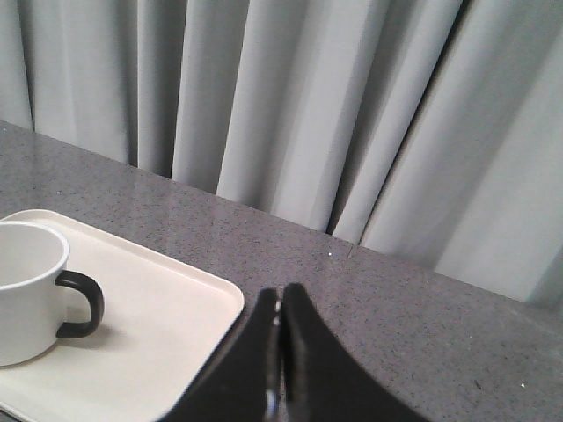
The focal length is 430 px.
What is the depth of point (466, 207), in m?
0.618
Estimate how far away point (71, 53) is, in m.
0.665
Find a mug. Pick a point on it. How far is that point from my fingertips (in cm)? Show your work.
Where the fingertips would meet: at (290, 319), depth ≈ 11.7 cm
Mug: at (33, 250), depth ≈ 39.5 cm
Ahead = object depth - fingertip depth = 39.5 - 11.7 = 27.8 cm
Right of the fingertips ≈ -22.4 cm
Down from the fingertips ≈ 1.2 cm
Straight-line distance = √(ahead² + right² + down²) = √(27.8² + (-22.4)² + 1.2²) = 35.7 cm
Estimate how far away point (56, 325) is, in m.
0.371
